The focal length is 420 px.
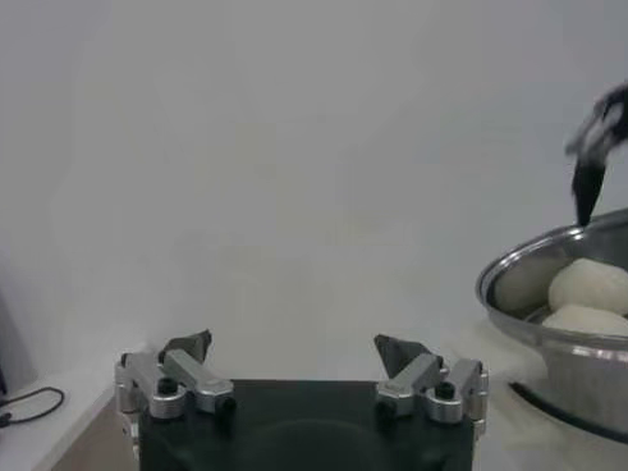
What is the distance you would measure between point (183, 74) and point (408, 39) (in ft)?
1.146

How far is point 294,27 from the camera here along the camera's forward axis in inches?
25.19

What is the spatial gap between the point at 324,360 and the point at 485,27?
0.570 m

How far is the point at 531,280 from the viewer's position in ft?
1.499

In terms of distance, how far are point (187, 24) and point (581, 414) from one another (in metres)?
0.677

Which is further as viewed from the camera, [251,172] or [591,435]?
[251,172]

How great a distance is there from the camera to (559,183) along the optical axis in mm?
675

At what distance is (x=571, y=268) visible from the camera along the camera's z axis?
44.4cm

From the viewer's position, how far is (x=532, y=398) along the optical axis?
34.2cm

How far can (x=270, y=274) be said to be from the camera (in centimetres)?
68.4

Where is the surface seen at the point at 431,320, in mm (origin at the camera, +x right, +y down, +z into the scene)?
(188, 137, 696)

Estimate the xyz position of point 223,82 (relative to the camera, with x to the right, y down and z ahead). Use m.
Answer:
(-0.143, -0.239, 0.647)

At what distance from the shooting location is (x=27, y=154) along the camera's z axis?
0.655m

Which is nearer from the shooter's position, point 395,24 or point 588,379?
point 588,379

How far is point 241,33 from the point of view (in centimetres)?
64.0

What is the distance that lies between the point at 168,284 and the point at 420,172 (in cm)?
44.5

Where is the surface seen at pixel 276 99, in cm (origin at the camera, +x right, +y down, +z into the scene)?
(-5.9, -21.1, 65.1)

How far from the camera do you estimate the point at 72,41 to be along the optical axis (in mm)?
637

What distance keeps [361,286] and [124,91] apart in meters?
0.491

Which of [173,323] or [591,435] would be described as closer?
[591,435]

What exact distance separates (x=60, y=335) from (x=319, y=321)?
1.470 feet
